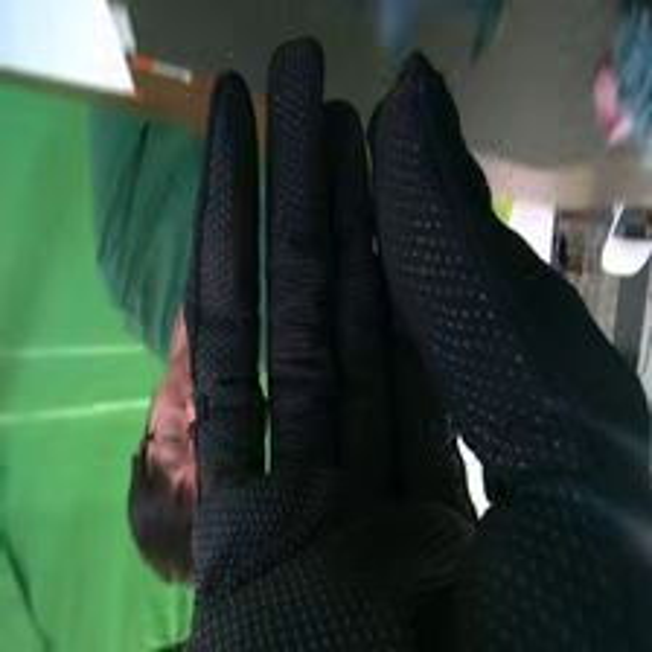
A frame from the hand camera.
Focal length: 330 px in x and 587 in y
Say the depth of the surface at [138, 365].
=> approximately 114.9 cm
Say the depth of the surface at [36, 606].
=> approximately 111.6 cm
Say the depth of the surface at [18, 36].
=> approximately 19.3 cm
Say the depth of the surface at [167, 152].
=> approximately 65.3 cm
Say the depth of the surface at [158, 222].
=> approximately 66.1 cm
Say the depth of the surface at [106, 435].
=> approximately 113.1 cm
